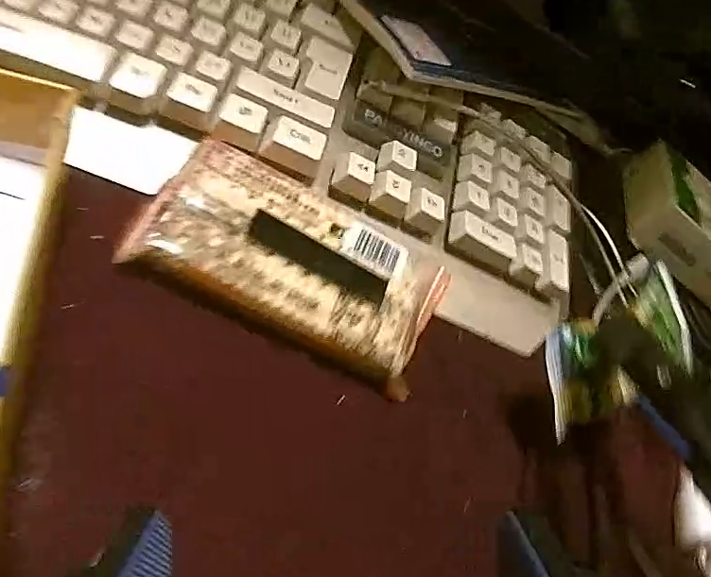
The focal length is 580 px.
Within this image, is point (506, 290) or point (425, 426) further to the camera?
point (506, 290)

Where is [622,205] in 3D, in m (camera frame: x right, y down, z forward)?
(0.171, -0.057, 0.345)

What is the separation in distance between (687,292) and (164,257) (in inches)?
12.68

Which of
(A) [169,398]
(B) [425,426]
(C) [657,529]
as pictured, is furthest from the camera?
(C) [657,529]

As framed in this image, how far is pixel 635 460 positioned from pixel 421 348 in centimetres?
14.3

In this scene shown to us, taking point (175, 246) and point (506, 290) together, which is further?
point (506, 290)

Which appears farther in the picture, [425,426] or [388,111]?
[388,111]

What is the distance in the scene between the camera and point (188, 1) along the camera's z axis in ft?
0.763

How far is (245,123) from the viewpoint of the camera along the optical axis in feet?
0.736

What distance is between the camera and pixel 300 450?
0.636 ft

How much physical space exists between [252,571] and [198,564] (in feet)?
0.059

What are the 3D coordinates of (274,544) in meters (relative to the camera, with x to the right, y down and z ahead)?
(-0.026, 0.082, 0.173)

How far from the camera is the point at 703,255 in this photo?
31.3cm

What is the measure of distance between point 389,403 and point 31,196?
0.156 metres

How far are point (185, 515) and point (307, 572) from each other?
4.5 centimetres

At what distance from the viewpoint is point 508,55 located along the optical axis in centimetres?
30.1

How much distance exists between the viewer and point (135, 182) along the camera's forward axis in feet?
0.692

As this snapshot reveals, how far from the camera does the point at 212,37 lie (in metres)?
0.230

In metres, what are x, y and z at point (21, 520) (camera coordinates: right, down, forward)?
(-0.097, 0.065, 0.138)

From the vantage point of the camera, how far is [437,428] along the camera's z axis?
0.227 m

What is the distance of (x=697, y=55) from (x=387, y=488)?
0.289 metres

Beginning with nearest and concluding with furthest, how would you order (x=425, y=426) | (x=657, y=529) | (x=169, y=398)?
(x=169, y=398) < (x=425, y=426) < (x=657, y=529)

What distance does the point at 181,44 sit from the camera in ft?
0.729
